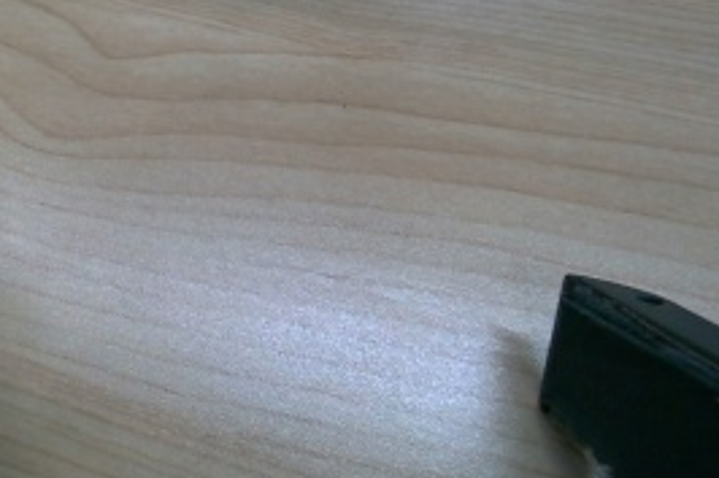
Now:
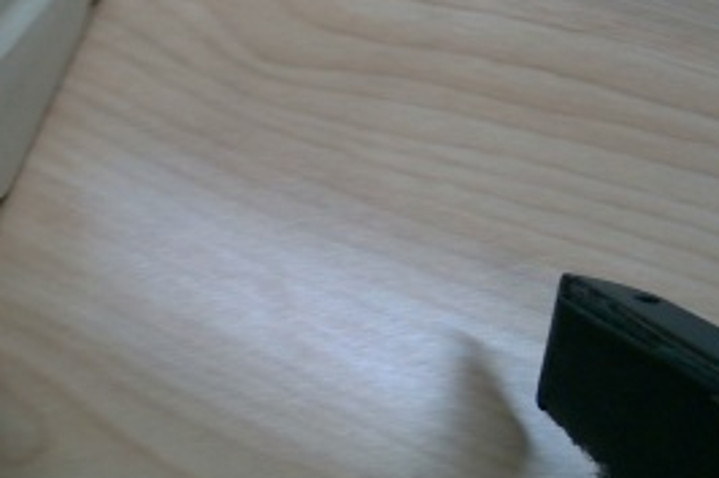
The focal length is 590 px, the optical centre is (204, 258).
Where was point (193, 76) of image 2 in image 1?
out of view
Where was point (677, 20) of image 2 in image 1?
[460, 30]
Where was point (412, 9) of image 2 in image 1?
[196, 61]
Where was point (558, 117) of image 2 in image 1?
[343, 149]
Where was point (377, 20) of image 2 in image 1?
[162, 78]
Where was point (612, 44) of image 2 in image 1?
[397, 64]
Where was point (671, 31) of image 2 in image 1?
[455, 41]
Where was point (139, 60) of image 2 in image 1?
out of view
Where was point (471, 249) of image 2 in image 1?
[256, 303]
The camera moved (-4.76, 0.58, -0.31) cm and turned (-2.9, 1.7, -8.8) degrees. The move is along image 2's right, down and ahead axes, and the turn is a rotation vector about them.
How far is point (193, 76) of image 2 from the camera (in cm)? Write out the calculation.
Same point in image 1: out of view, so can't triangulate
Depth ~ 13.5 cm
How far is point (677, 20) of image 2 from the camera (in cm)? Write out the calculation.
Same point in image 1: (460, 30)
Lens distortion: small
Corrected for the turn = (460, 30) rotated by (2.9, -1.7, 8.8) degrees = (478, 40)
Shift in x = 478 - 677 = -199 px
Pixels from centre = 478 - 204 = 274 px
Depth = (focal length * move right - pixels from centre * move ahead) / shift = (590 * (-4.76) - 274 * (-0.31)) / (-199) = (-2808.4 - (-84.94)) / (-199) = -2723.46 / (-199) = 13.7 cm
